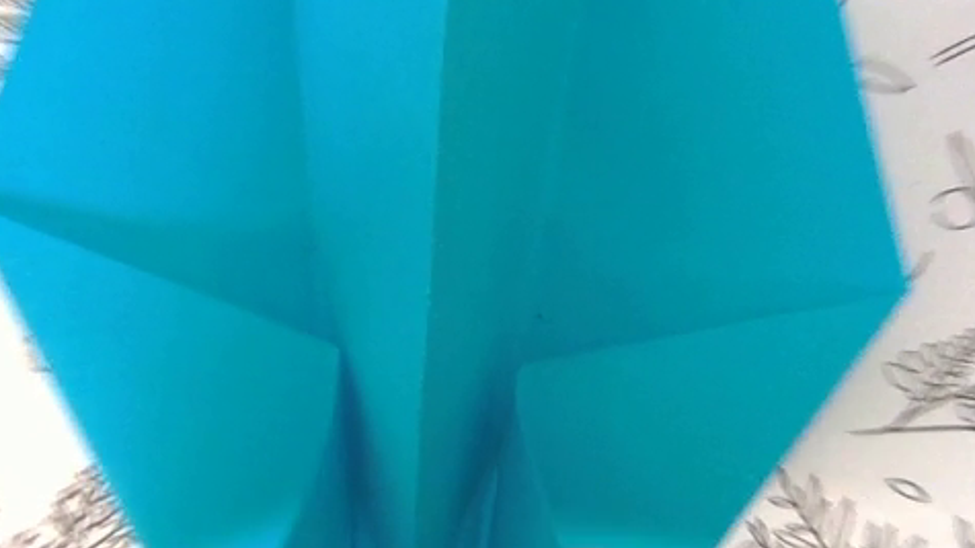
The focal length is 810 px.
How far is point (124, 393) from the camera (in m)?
0.109
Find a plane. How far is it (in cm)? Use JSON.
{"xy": [440, 159], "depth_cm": 10.3}
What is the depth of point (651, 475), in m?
0.116
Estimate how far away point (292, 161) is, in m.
0.117
